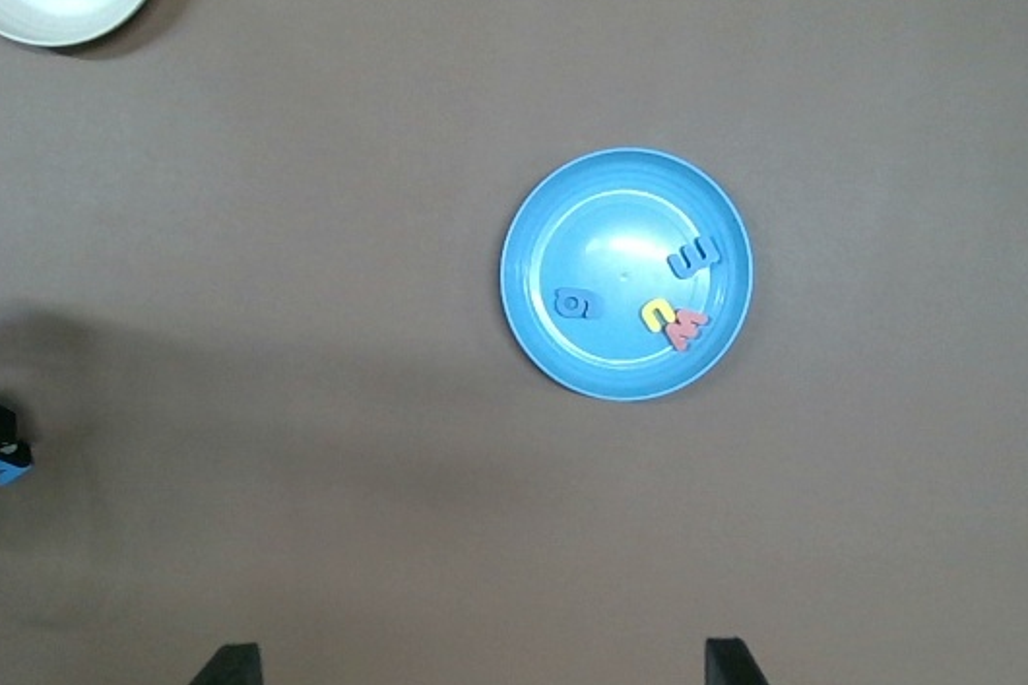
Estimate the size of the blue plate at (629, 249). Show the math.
True size ≈ 19.6 cm
Edges: (626, 150), (626, 400)
Apparent size = 400 − 150 = 250 px
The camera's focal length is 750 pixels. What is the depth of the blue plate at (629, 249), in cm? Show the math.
Depth = focal length × true size ÷ apparent size = 750 × 19.6 ÷ 250 = 58.8 cm
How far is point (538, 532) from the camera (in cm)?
64.2
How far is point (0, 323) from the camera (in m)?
0.64
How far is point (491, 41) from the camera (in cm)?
59.5
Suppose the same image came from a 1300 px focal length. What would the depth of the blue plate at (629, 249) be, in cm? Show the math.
Depth = focal length × true size ÷ apparent size = 1300 × 19.6 ÷ 250 = 101.9 cm
